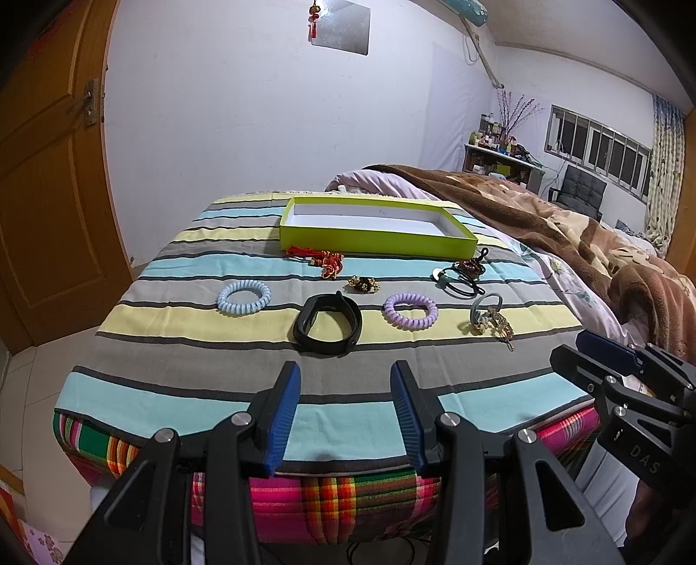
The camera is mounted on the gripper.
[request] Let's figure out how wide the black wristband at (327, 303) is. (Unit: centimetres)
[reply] 5.5 centimetres.
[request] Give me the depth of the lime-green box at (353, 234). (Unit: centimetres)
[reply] 33.1 centimetres.
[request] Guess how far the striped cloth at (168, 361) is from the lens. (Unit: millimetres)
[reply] 181 millimetres.
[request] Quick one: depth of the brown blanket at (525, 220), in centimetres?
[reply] 69.6 centimetres.
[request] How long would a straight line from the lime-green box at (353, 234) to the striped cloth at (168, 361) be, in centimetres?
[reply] 25.4 centimetres.
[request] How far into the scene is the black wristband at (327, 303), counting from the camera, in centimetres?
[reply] 25.0 centimetres.
